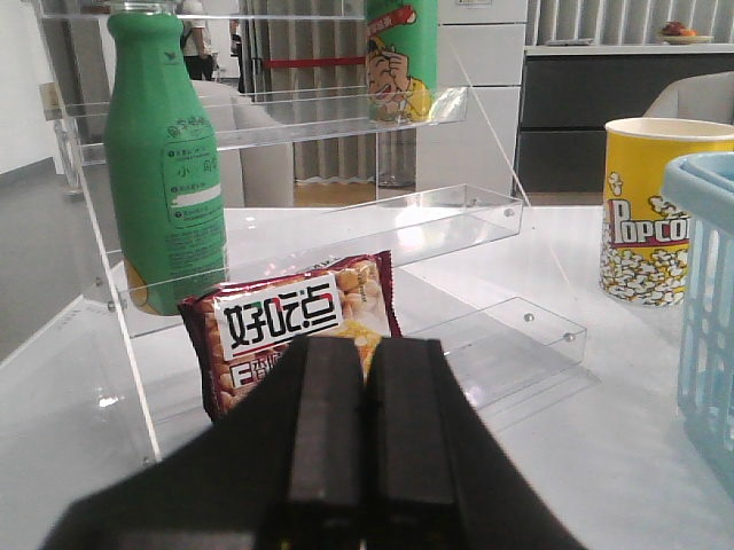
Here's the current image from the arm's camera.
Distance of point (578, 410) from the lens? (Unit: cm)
about 42.7 cm
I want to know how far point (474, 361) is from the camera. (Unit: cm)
about 49.5 cm
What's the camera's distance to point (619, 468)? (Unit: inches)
about 14.6 in
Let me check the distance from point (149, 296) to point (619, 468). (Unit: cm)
about 32.2 cm
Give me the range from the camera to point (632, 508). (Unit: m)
about 0.339 m
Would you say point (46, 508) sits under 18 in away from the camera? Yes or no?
yes
